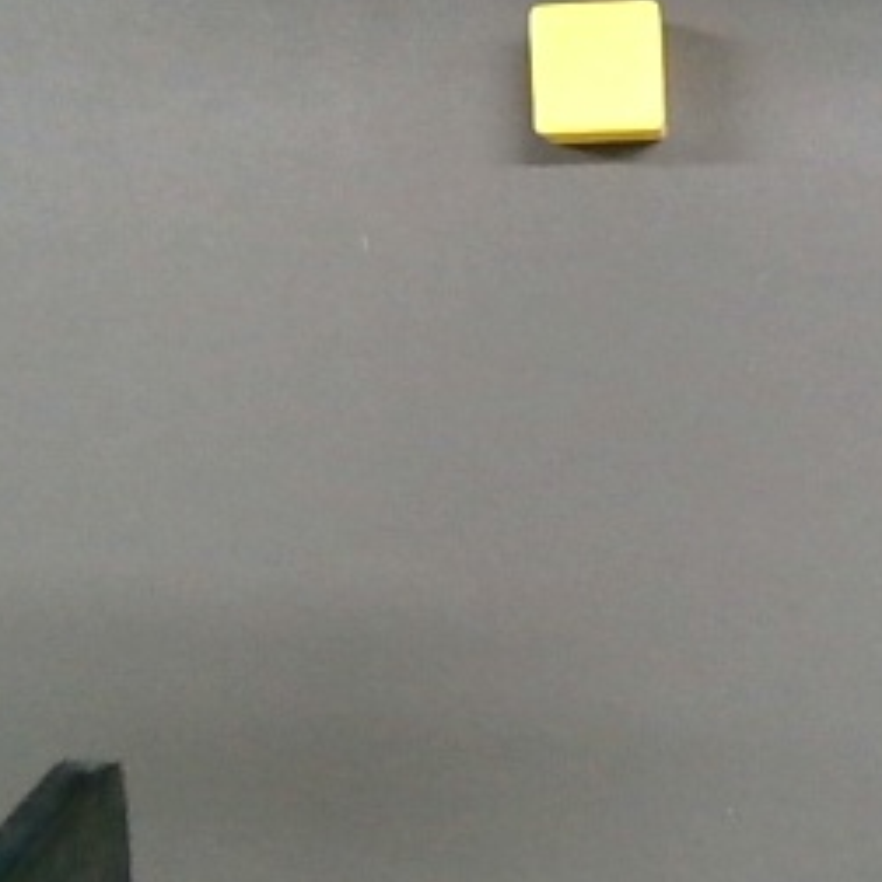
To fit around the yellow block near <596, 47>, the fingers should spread 0.050 metres.
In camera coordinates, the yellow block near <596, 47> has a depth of 0.522 metres.
